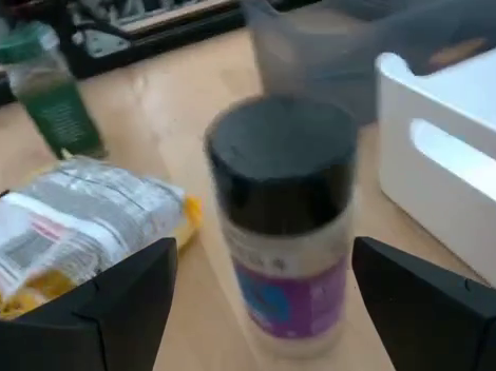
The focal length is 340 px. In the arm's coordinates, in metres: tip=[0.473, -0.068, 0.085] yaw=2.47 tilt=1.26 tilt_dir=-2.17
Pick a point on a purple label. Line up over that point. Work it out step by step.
Purple label: at (294, 303)
Spot straight below the gripper: (263, 250)
Error right in the picture ≈ 0.007 m
Error up in the picture ≈ -0.004 m
Picture right, in the arm's axes = (cos(yaw), sin(yaw)) = (cos(2.47), sin(2.47)) = (-0.783, 0.622)
Picture up, in the arm's axes = (-sin(yaw), cos(yaw)) = (-0.622, -0.783)
Move = error right * picture right + error up * picture up = 0.007 * (-0.783, 0.622) + (-0.004) * (-0.622, -0.783) = (-0.003, 0.007) m
New position = tip + move = (0.473, -0.068) + (-0.003, 0.007) = (0.470, -0.061) m
Length of the move = sqrt((-0.003)^2 + 0.007^2) = 0.008 m
Lined up to begin with (within 0.02 m)? 0.008 < 0.02, so yes
